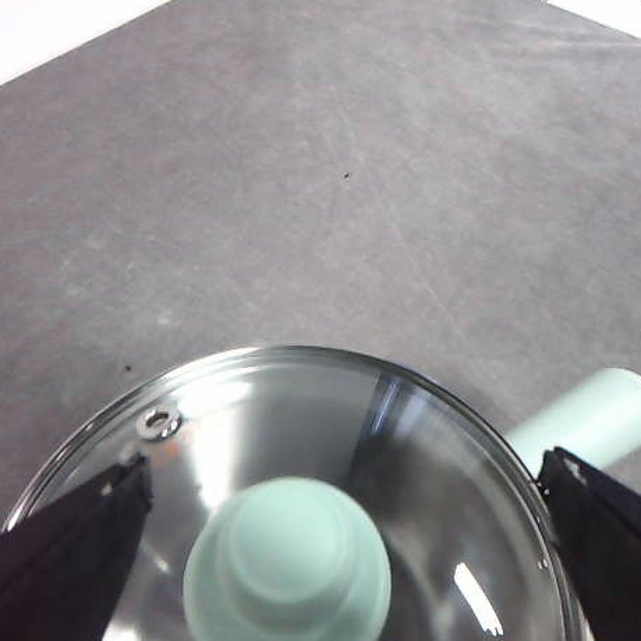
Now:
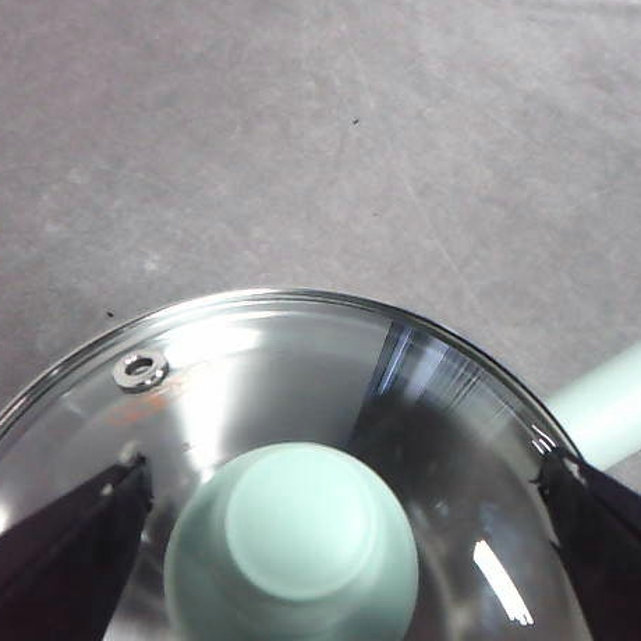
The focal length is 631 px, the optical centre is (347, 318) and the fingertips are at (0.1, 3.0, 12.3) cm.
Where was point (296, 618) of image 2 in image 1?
[286, 617]
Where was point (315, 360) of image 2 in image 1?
[310, 406]
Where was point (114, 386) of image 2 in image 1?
[137, 437]
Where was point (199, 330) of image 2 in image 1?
[207, 385]
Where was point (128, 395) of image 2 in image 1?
[149, 444]
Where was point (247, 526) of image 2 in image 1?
[244, 543]
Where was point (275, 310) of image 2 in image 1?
[272, 363]
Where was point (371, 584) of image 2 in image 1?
[348, 589]
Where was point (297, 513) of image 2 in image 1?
[286, 532]
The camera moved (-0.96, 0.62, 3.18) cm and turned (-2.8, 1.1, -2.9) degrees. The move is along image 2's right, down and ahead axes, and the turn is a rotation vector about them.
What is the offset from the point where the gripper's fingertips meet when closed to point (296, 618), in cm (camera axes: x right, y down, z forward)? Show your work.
Match in image 1: (286, 617)
Lens distortion: small
With the camera's turn undone = (286, 617) rotated by (2.8, -1.1, 2.9) degrees = (261, 577)
Parallax in y = 577 − 618 = -41 px
Pixels from centre = 577 − 318 = 259 px
Depth = (focal length × move down − pixels from centre × move ahead) ÷ parallax = (631 × 0.62 − 259 × 3.18) ÷ (-41) = (391.22 − 823.62) ÷ (-41) = -432.4 ÷ (-41) = 10.5 cm
Right of the camera = (x − centre x) × depth ÷ focal length = (296 − 347) × 10.5 ÷ 631 = -0.8 cm
Down from the camera = (y − centre y) × depth ÷ focal length = (618 − 318) × 10.5 ÷ 631 = 5.0 cm
Offset = (right, down, depth) − fingertips = (-0.8, 5.0, 10.5) − (0.1, 3.0, 12.3) = (-0.9, 2.0, -1.8) cm
Would closing now pinch that exact spot? maybe
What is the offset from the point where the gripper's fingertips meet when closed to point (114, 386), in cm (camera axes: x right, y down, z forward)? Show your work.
Match in image 1: (137, 437)
Lens distortion: small
With the camera's turn undone = (137, 437) rotated by (2.8, -1.1, 2.9) degrees = (120, 395)
Parallax in y = 395 − 386 = 9 px, too small to triangulate
Depth ≈ 15.7 cm
Right of the camera = (x − centre x) × depth ÷ focal length = (114 − 347) × 15.7 ÷ 631 = -5.8 cm
Down from the camera = (y − centre y) × depth ÷ focal length = (386 − 318) × 15.7 ÷ 631 = 1.7 cm
Offset = (right, down, depth) − fingertips = (-5.8, 1.7, 15.7) − (0.1, 3.0, 12.3) = (-5.9, -1.3, 3.4) cm
Would closing now pinch that exact spot? no
